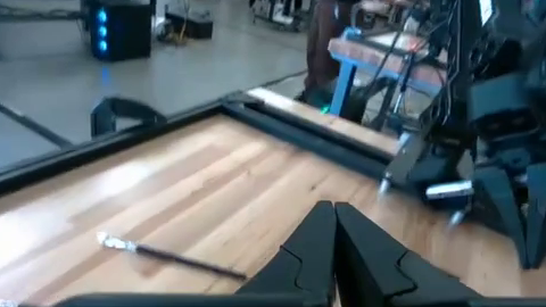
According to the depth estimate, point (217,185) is 18.3 inches from the camera.
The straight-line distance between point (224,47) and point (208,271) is 160.0 inches.
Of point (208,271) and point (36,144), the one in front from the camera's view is point (208,271).
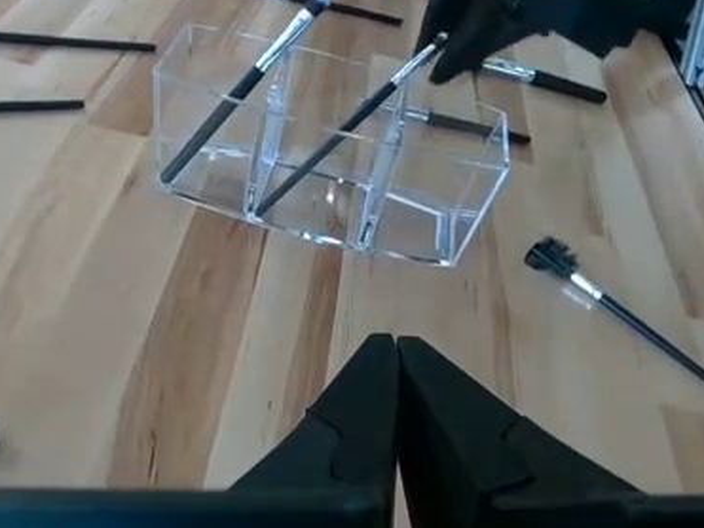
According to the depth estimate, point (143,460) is 9.9 inches from the camera.
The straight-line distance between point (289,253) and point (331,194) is 2.3 inches.
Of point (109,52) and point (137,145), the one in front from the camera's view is point (137,145).
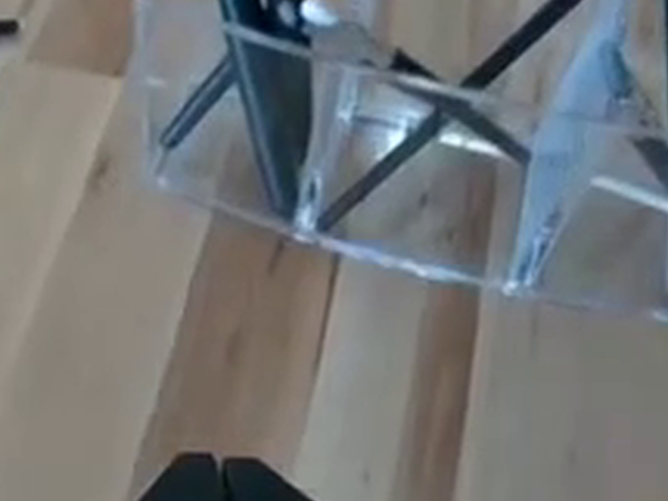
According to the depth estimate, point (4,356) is 11.3 inches from the camera.
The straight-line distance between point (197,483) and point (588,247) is 10.4 inches.
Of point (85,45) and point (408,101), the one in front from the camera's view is point (408,101).
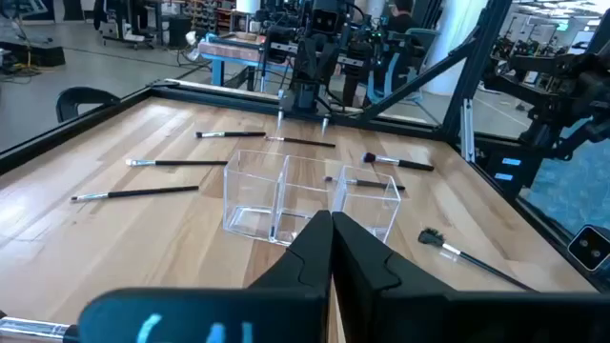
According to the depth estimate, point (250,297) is 1.3 inches from the camera.
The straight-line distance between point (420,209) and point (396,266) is 16.6 inches.
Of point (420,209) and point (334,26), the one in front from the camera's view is point (420,209).
